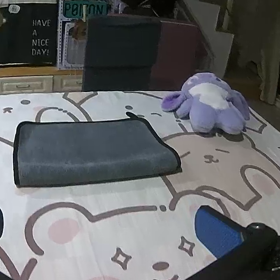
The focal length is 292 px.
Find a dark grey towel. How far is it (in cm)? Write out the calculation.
Pixel: (92, 151)
Endpoints: (13, 156), (167, 144)
Size in pixels = √((167 - 13)² + (156 - 144)²) = 154 px
Actual size ≈ 30.3 cm
Depth = focal length × actual size / size in pixels = 292 × 30.3 / 154 = 57.5 cm
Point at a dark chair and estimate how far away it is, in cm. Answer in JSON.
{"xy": [119, 54], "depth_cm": 138.4}
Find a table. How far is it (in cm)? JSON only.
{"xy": [99, 245], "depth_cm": 39.0}
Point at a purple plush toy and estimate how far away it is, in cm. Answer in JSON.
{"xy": [209, 105], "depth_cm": 65.4}
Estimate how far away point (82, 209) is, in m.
0.444
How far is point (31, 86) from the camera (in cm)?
224.6
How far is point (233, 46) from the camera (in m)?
2.840
